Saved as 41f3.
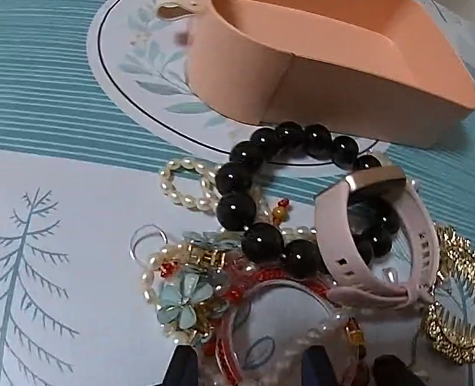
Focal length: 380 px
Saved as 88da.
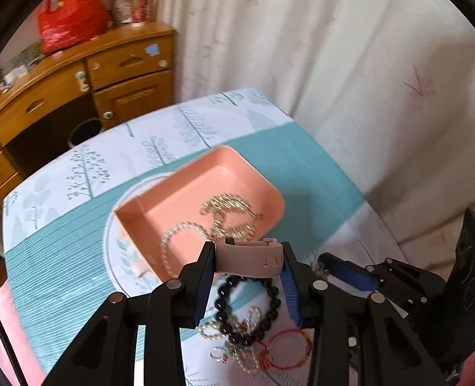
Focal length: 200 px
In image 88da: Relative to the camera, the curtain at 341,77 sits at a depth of 10.9 inches.
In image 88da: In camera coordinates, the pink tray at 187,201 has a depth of 10.4 inches.
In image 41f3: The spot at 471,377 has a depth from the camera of 5.9 inches.
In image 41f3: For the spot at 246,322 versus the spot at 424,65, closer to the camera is the spot at 246,322.
